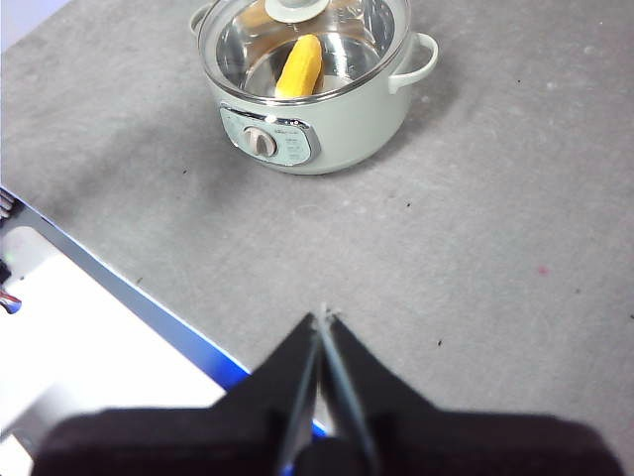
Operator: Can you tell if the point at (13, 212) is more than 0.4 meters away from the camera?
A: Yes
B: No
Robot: A: Yes
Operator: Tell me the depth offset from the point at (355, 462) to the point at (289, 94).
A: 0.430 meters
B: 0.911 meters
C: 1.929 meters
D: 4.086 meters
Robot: A: 0.430 meters
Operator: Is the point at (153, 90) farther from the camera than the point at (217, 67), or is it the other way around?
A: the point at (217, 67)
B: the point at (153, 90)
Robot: B: the point at (153, 90)
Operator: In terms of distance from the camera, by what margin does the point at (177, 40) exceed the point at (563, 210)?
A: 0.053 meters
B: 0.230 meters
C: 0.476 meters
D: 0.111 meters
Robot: B: 0.230 meters
